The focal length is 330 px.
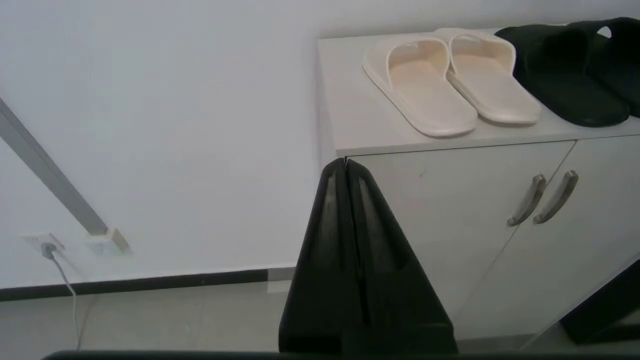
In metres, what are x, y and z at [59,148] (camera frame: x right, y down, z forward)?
(-0.525, -0.077, 0.663)

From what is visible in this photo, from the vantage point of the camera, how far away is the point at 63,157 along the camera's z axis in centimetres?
67.9

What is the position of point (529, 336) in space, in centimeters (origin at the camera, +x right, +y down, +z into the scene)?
(55.9, 39.4, 84.2)

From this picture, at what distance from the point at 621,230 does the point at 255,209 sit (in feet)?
2.338

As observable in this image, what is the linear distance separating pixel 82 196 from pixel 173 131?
310mm

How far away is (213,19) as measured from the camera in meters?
0.520

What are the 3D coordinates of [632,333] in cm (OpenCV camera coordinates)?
(89.5, 41.6, 91.0)

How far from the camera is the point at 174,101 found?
609mm

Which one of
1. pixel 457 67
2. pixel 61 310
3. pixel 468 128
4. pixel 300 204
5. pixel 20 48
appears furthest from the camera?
pixel 61 310

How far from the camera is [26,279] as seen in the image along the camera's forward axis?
977 millimetres

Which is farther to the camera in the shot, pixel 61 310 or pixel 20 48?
pixel 61 310

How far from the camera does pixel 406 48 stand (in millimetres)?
406

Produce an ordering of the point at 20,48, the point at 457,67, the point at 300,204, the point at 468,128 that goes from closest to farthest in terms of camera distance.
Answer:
the point at 468,128 → the point at 457,67 → the point at 20,48 → the point at 300,204

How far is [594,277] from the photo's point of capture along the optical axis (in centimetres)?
60.6

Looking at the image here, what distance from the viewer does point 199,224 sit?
0.857m

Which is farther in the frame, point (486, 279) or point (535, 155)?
point (486, 279)

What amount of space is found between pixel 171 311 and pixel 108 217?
375mm

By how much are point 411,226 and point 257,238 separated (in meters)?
0.570

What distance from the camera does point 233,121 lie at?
2.126ft

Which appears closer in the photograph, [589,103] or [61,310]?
[589,103]

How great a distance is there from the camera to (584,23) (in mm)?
419

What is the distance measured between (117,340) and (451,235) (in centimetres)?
99.9

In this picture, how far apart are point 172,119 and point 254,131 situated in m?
0.158
